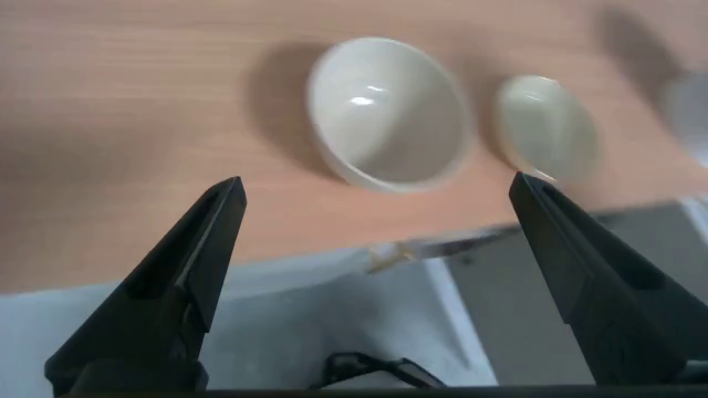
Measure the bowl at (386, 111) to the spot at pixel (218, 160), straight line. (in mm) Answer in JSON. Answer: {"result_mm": 170}
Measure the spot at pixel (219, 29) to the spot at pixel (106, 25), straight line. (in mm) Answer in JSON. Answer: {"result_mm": 95}
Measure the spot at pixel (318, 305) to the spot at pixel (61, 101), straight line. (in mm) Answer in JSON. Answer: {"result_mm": 867}
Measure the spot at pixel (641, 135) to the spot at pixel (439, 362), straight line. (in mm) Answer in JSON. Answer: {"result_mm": 890}
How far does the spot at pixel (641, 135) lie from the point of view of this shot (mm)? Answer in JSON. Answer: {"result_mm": 517}
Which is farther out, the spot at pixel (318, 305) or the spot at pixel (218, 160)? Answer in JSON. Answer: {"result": "spot at pixel (318, 305)"}
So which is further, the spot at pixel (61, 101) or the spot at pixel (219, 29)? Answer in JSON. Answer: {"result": "spot at pixel (219, 29)"}
